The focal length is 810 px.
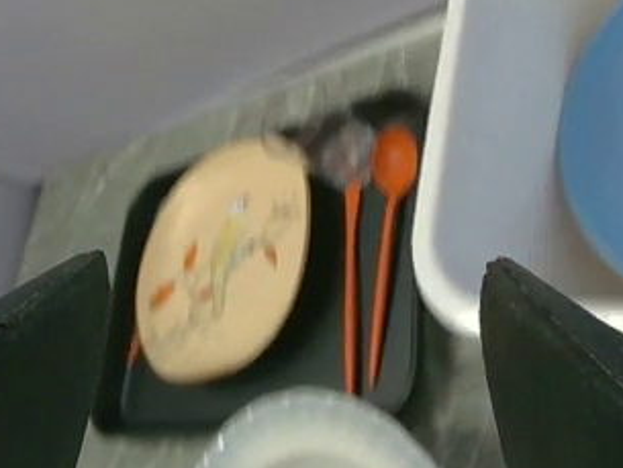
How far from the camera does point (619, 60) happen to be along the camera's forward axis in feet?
1.267

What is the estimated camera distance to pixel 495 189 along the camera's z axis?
0.340 metres

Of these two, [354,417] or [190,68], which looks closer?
[354,417]

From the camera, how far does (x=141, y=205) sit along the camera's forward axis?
75.4cm

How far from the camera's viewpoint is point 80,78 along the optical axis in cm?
75.1

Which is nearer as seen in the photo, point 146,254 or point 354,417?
point 354,417

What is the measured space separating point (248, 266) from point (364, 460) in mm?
244

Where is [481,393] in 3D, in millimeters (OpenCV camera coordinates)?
(98, 92, 471)

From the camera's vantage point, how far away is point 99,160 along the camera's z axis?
88.9cm

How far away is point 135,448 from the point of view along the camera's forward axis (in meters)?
0.671

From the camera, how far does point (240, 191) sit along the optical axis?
0.672m

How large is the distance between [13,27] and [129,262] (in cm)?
23.0

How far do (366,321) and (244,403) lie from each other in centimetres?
12.2

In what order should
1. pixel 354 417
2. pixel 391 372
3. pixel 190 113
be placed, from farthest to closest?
pixel 190 113
pixel 391 372
pixel 354 417

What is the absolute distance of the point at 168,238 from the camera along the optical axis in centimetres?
70.9

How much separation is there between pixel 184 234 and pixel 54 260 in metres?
0.248

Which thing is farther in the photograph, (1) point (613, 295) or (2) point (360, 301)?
(2) point (360, 301)

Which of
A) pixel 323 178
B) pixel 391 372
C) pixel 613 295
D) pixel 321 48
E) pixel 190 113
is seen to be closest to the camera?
pixel 613 295

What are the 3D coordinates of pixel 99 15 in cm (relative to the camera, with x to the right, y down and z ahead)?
(-17.6, -18.1, 65.2)

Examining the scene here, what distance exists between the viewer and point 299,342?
1.910ft

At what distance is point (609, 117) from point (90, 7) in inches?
17.19

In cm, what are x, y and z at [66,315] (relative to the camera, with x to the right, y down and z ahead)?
(-3.8, 1.3, 12.7)

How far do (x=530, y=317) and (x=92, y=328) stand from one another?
74 mm
